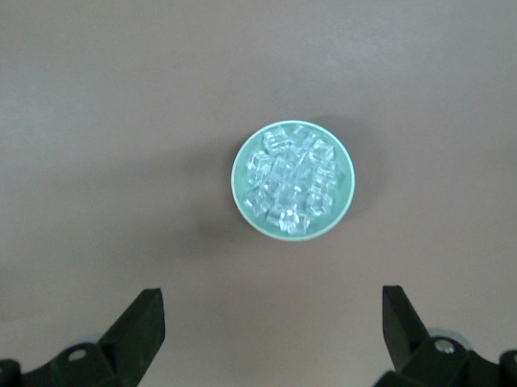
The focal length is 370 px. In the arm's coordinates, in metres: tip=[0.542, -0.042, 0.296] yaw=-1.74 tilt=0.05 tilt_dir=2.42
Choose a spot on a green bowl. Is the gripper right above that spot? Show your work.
Green bowl: at (324, 223)
Spot straight below the gripper: (291, 176)
Error right in the picture ≈ 0.035 m
Error up in the picture ≈ -0.052 m
Picture right, in the arm's axes = (cos(yaw), sin(yaw)) = (cos(-1.74), sin(-1.74)) = (-0.168, -0.986)
Picture up, in the arm's axes = (-sin(yaw), cos(yaw)) = (0.986, -0.168)
Move = error right · picture right + error up · picture up = 0.035 · (-0.168, -0.986) + (-0.052) · (0.986, -0.168) = (-0.057, -0.026) m
Goal = tip + move = (0.542, -0.042) + (-0.057, -0.026) = (0.485, -0.068) m
Distance to move = √((-0.057)² + (-0.026)²) = 0.063 m
Lined up (within 0.02 m)? 0.063 ≥ 0.02, so no
